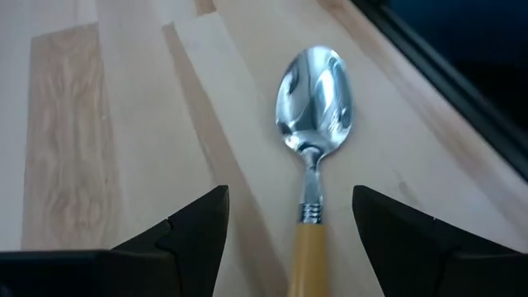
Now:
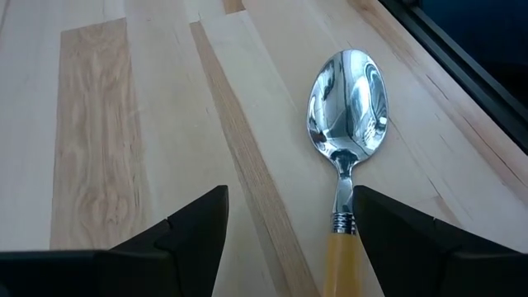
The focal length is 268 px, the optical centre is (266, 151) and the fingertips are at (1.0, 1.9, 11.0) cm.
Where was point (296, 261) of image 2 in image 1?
[267, 254]
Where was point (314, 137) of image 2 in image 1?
[282, 132]
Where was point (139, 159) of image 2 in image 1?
[112, 163]
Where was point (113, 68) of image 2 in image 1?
[85, 73]
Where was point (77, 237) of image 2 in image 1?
[48, 240]
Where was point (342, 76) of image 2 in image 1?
[307, 70]
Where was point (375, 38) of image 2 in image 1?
[344, 35]
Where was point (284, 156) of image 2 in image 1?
[254, 153]
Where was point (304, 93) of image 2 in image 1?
[273, 89]
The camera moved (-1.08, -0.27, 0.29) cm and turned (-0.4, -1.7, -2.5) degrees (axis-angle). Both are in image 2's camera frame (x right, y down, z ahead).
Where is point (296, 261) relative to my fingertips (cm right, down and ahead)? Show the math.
Same point in image 1: (267, 254)
Lens distortion: small
Corrected for the turn = (267, 254) rotated by (0.4, 1.7, 2.5) degrees = (270, 252)
Disparity in x = 270 - 296 = -26 px
Pixels from centre = 270 - 266 = 4 px
Depth = (focal length * move right - pixels from centre * move ahead) / disparity = (268 * (-1.08) - 4 * 0.29) / (-26) = (-289.44 - 1.16) / (-26) = -290.6 / (-26) = 11.2 cm
Right of the camera = (x - centre x) * depth / focal length = (296 - 266) * 11.2 / 268 = 1.3 cm
Down from the camera = (y - centre y) * depth / focal length = (261 - 151) * 11.2 / 268 = 4.6 cm
From the fingertips = (right, down, depth) - fingertips = (1.3, 4.6, 11.2) - (1.0, 1.9, 11.0) = (0.3, 2.7, 0.2) cm
Between the fingers? no
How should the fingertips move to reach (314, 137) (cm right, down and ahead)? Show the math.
Same point in image 1: (282, 132)
Lens distortion: small
Corrected for the turn = (282, 132) rotated by (0.4, 1.7, 2.5) degrees = (291, 131)
Disparity in x = 291 - 314 = -23 px
Pixels from centre = 291 - 266 = 25 px
Depth = (focal length * move right - pixels from centre * move ahead) / disparity = (268 * (-1.08) - 25 * 0.29) / (-23) = (-289.44 - 7.25) / (-23) = -296.69 / (-23) = 12.9 cm
Right of the camera = (x - centre x) * depth / focal length = (314 - 266) * 12.9 / 268 = 2.3 cm
Down from the camera = (y - centre y) * depth / focal length = (137 - 151) * 12.9 / 268 = -0.7 cm
From the fingertips = (right, down, depth) - fingertips = (2.3, -0.7, 12.9) - (1.0, 1.9, 11.0) = (1.3, -2.6, 1.9) cm
Between the fingers? no
